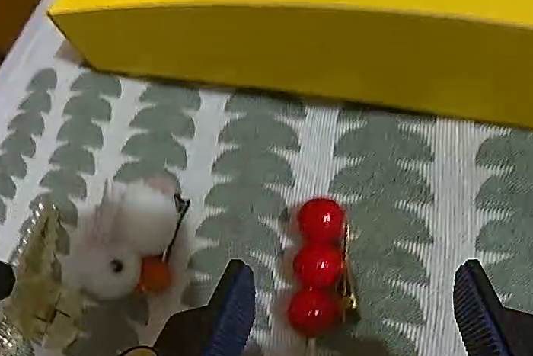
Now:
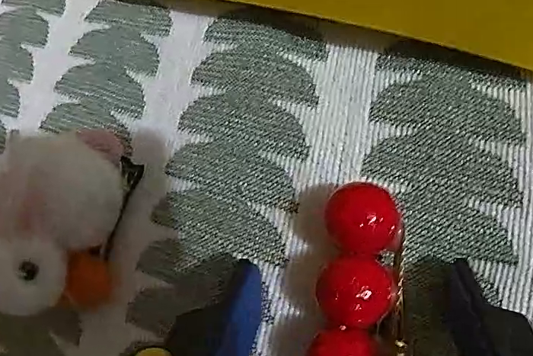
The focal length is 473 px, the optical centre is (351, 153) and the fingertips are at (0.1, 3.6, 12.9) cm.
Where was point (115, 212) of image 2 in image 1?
[172, 230]
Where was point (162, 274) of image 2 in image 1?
[205, 270]
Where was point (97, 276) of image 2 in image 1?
[160, 273]
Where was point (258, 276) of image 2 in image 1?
[249, 275]
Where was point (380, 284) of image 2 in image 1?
[333, 259]
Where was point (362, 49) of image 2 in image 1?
[328, 108]
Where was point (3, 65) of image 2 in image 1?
[78, 136]
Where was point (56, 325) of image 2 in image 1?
[130, 311]
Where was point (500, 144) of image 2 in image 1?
[417, 163]
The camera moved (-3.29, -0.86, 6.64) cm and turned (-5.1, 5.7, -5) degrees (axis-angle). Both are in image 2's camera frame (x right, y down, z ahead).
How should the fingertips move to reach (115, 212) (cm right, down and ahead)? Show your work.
Same point in image 1: (172, 230)
Lens distortion: large, but it mostly cancels out here
Corrected for the turn = (172, 230) rotated by (5.1, -5.7, 5) degrees = (113, 171)
Parallax in y = 171 - 212 = -41 px
Pixels from centre = 171 - 153 = 18 px
Depth = (focal length × move down - pixels from centre × move ahead) / parallax = (473 × (-0.86) - 18 × 6.64) / (-41) = (-406.78 - 119.52) / (-41) = -526.3 / (-41) = 12.8 cm
Right of the camera ≈ -7.0 cm
Down from the camera ≈ 1.8 cm
Offset = (right, down, depth) - fingertips = (-7.0, 1.8, 12.8) - (0.1, 3.6, 12.9) = (-7.1, -1.8, -0.1) cm
Between the fingers? no
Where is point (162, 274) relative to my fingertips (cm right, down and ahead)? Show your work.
Same point in image 1: (205, 270)
Lens distortion: large, but it mostly cancels out here
Corrected for the turn = (205, 270) rotated by (5.1, -5.7, 5) degrees = (147, 214)
Parallax in y = 214 - 274 = -60 px
Pixels from centre = 214 - 153 = 61 px
Depth = (focal length × move down - pixels from centre × move ahead) / parallax = (473 × (-0.86) - 61 × 6.64) / (-60) = (-406.78 - 405.04) / (-60) = -811.82 / (-60) = 13.5 cm
Right of the camera ≈ -5.9 cm
Down from the camera ≈ 3.8 cm
Offset = (right, down, depth) - fingertips = (-5.9, 3.8, 13.5) - (0.1, 3.6, 12.9) = (-6.0, 0.2, 0.6) cm
Between the fingers? no
